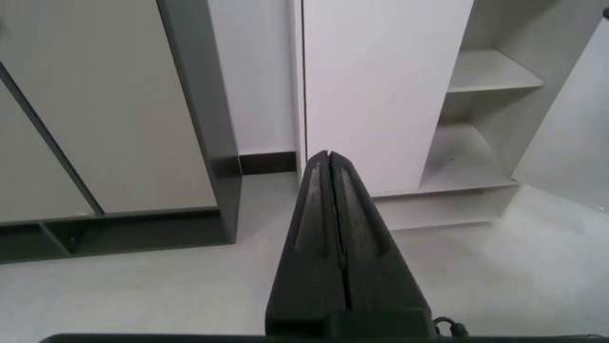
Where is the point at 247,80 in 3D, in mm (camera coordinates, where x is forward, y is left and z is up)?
(625, 109, 191)

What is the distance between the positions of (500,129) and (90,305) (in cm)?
81.6

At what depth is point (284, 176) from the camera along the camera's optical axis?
29.44 inches

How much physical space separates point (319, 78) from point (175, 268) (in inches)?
17.01

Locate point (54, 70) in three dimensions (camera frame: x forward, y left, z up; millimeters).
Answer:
(373, 298, 127)

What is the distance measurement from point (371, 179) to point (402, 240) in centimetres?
17.8

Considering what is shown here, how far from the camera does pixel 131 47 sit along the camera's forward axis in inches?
14.25

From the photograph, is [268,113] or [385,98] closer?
[385,98]

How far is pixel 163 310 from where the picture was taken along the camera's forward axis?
52.5cm

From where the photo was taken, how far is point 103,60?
369 mm

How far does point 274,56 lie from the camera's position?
595mm

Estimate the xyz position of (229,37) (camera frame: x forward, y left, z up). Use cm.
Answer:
(56.7, 13.2, 25.1)

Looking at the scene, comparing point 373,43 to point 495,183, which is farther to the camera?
point 495,183

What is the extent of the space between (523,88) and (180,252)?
2.281 ft

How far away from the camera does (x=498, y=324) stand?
1.651 feet

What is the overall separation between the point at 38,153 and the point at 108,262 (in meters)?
0.25

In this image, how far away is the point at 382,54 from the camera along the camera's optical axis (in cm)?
39.2

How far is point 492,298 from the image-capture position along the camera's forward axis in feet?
1.76

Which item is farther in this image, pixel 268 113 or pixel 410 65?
pixel 268 113

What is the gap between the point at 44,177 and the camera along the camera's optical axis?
1.542 feet

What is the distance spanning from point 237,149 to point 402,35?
0.46 m
